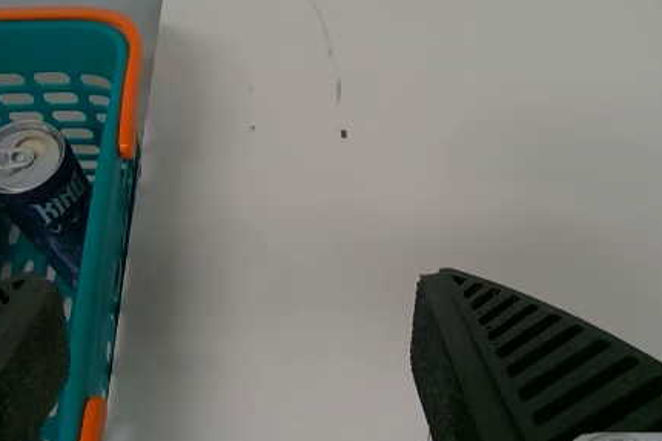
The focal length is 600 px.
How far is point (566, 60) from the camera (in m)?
0.404
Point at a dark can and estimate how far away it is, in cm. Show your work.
Pixel: (28, 166)
Edge pixels: (15, 224), (82, 170)
Size in pixels = √((82 − 15)² + (224 − 170)²) = 86 px
Real size ≈ 5.5 cm
Distance from the camera = focal length × real size / size in pixels = 600 × 5.5 / 86 = 38.4 cm
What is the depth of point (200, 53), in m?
0.418
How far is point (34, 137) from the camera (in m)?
0.373
